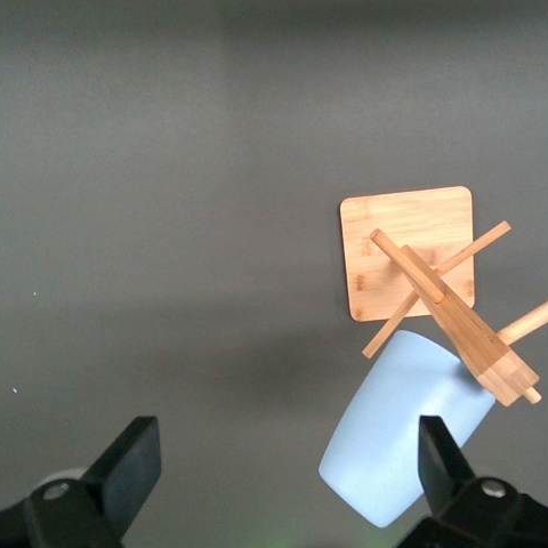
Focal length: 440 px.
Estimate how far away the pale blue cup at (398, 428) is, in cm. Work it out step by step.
Physical size ≈ 10.7 cm
Endpoints: (345, 500), (454, 356)
Size in the image = √((454 − 345)² + (500 − 356)²) = 181 px
Depth = focal length × physical size / size in the image = 440 × 10.7 / 181 = 26.0 cm
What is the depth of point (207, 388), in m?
0.620
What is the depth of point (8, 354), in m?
0.621
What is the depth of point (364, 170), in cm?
54.5
